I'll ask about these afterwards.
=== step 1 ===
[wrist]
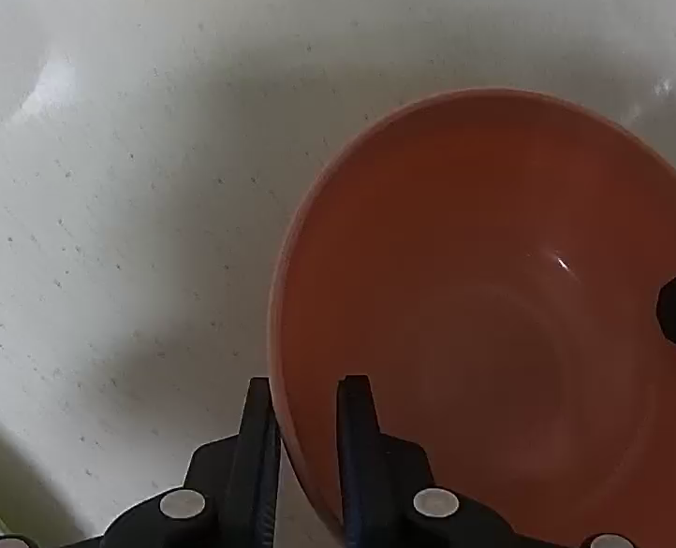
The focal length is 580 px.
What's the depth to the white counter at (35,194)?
About 16.6cm

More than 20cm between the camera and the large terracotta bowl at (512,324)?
No

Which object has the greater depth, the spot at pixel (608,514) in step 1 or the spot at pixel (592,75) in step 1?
The spot at pixel (592,75) in step 1

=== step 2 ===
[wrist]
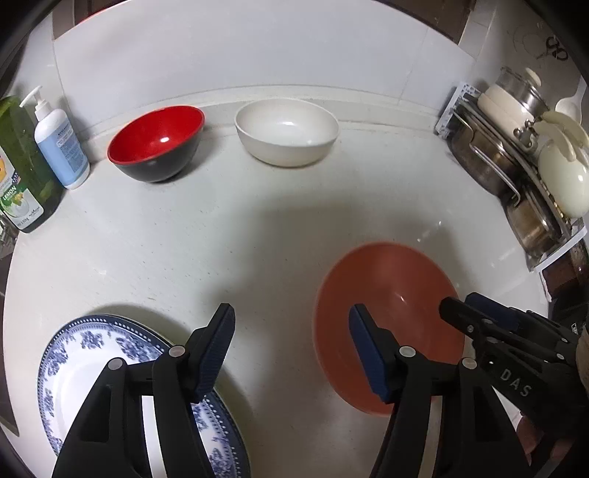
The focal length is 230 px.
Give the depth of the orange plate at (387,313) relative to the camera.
About 17.1cm

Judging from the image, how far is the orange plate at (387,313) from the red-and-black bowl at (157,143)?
About 32.4cm

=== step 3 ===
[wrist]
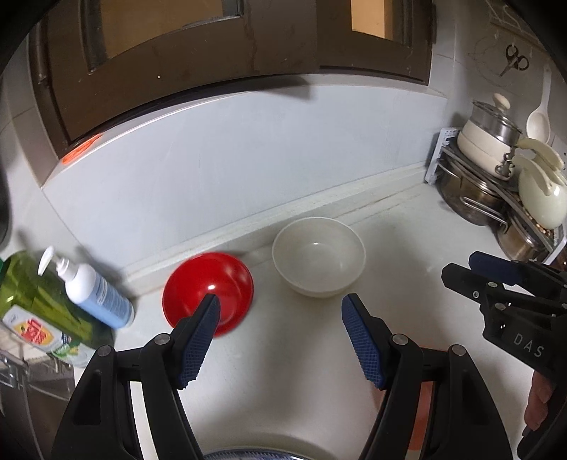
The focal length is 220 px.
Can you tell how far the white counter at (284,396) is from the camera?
About 21.3cm

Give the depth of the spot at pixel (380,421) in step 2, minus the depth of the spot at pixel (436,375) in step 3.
8.4cm

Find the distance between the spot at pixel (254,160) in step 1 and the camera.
About 18.2cm

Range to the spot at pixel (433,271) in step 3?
About 30.7cm

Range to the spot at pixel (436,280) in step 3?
About 29.6cm

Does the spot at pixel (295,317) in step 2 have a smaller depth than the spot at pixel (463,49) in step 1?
Yes

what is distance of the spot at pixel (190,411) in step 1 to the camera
About 15.0cm

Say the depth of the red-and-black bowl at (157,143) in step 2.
About 23.3cm

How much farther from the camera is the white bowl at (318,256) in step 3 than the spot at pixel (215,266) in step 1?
17.7cm

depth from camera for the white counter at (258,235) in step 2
About 21.3cm

